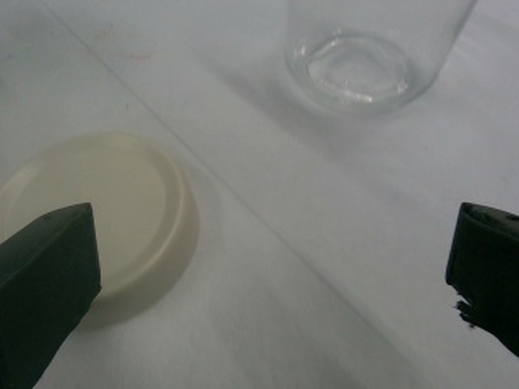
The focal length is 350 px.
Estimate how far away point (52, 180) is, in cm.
15.1
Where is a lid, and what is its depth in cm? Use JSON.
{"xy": [124, 193], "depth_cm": 14.6}
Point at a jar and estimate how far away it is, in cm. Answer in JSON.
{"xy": [375, 54], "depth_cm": 21.8}
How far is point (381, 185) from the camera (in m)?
0.163
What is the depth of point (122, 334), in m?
0.131
